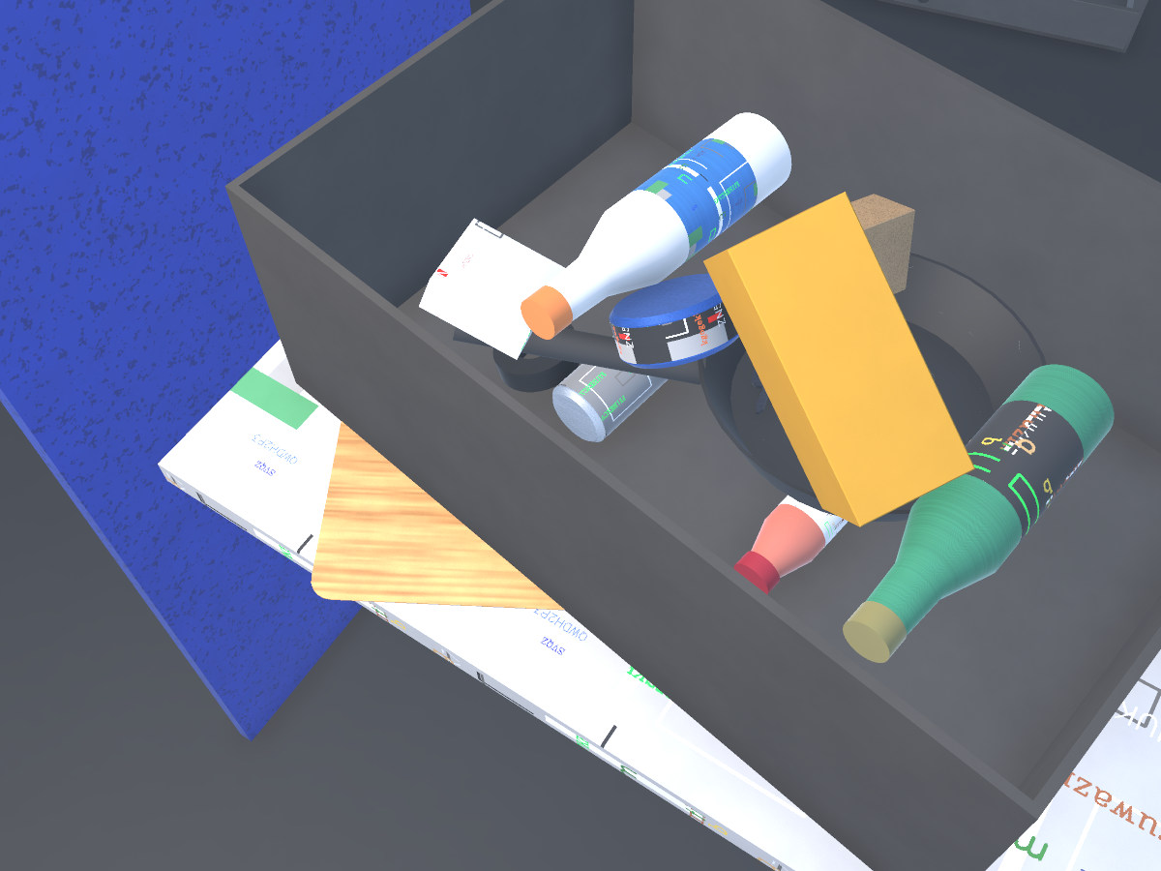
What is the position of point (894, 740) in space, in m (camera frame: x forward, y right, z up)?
(0.633, 0.159, -0.155)

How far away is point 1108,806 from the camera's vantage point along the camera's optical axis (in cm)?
80.0

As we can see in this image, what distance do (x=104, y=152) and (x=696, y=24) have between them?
0.484 m

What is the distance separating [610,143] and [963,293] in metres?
0.367

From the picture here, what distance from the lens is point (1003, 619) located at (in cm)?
86.7

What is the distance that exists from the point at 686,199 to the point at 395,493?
30.6 centimetres

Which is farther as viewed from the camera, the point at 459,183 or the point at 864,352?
the point at 459,183

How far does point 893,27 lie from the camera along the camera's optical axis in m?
2.545

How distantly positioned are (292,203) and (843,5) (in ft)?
6.622

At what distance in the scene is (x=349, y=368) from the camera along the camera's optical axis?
2.848 feet

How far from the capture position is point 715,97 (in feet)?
3.390

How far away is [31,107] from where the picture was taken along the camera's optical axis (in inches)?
36.30

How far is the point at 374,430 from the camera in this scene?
3.024 ft

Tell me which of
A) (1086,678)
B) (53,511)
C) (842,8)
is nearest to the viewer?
(1086,678)

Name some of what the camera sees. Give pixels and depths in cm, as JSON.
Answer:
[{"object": "bottle", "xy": [667, 220], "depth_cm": 82.1}, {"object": "can", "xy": [671, 323], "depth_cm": 77.7}]

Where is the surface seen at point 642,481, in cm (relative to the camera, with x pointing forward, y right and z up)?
(93.2, 4.7, -3.4)

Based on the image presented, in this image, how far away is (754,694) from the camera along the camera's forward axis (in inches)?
28.68

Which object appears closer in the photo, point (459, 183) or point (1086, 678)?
point (1086, 678)
